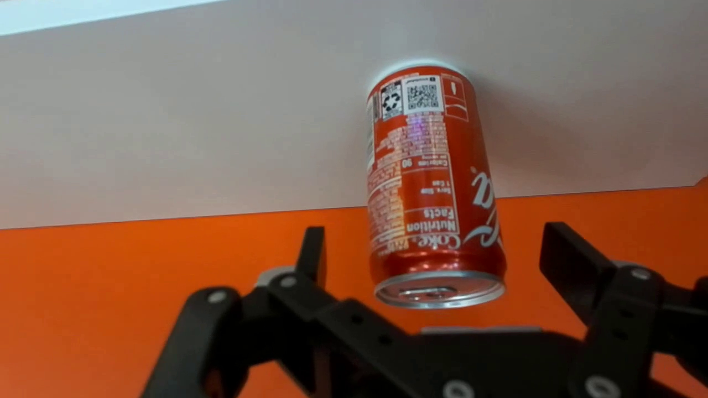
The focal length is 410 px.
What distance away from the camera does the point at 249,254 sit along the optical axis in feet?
1.16

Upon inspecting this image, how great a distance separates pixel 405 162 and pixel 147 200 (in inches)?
10.53

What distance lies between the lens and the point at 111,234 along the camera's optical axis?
1.282 feet

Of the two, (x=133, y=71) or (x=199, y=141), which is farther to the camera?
(x=199, y=141)

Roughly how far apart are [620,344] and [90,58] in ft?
0.80

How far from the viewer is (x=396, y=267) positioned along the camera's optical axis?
16.2cm

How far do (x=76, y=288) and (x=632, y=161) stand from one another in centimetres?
46.6

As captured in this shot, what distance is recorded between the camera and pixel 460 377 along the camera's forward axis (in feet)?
0.24

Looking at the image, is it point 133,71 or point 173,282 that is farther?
point 173,282

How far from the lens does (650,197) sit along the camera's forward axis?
1.038 ft

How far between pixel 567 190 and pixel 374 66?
0.676 ft

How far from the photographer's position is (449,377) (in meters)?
0.07

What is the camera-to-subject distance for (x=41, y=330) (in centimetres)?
35.3

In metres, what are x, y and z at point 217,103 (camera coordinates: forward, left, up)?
(0.232, 0.080, 0.055)

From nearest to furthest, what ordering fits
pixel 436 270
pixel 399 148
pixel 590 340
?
pixel 590 340 < pixel 436 270 < pixel 399 148

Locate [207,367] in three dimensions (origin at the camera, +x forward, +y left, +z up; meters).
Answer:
(0.085, 0.031, -0.035)

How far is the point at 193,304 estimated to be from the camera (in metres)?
0.11

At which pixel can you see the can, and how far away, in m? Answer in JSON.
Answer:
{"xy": [425, 166], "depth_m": 0.174}
